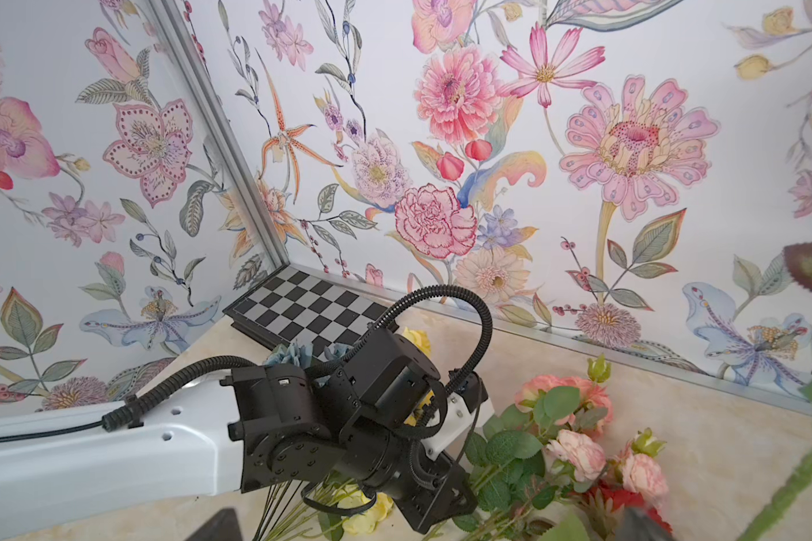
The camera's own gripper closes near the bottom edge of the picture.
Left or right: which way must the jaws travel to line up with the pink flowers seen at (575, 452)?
The answer is right.
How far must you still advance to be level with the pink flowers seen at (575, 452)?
9.5 inches.
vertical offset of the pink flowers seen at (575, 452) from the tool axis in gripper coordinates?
Go 8.3 inches down.
